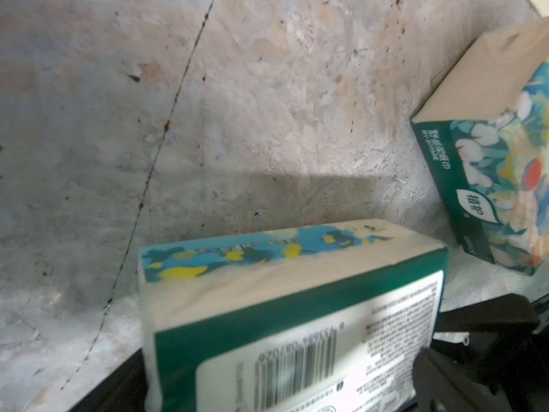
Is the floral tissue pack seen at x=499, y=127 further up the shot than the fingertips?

Yes.

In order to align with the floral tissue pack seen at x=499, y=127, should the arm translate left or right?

To reach the floral tissue pack seen at x=499, y=127, the hand has to go right.

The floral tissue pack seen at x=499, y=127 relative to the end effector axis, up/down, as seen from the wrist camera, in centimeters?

In tool coordinates, the vertical delta from the gripper's pointing axis to the floral tissue pack seen at x=499, y=127 is 5.9 cm up.

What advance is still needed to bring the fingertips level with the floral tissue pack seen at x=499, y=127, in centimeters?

The along-axis distance from the fingertips to the floral tissue pack seen at x=499, y=127 works out to 7.8 cm.

